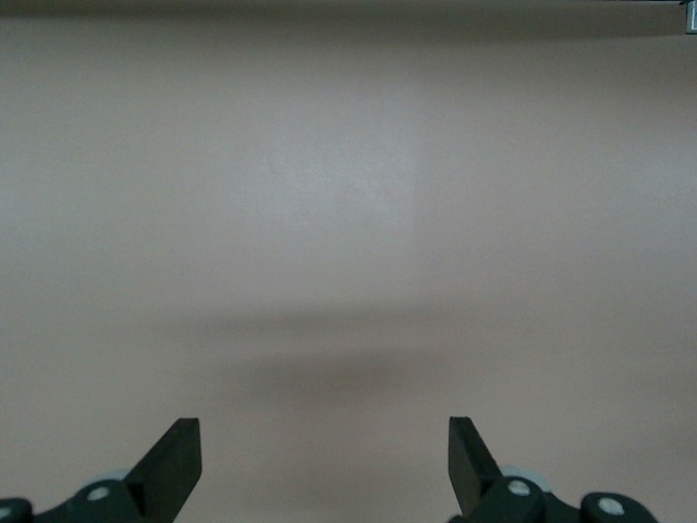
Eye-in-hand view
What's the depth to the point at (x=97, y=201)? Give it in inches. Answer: It's roughly 22.1 inches from the lens.
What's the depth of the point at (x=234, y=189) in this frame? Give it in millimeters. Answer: Somewhere near 568 millimeters.
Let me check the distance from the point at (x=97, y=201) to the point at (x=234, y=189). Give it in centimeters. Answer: Roughly 18.4 centimeters.
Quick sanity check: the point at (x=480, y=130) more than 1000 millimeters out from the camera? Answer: no
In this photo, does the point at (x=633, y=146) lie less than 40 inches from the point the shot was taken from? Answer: yes
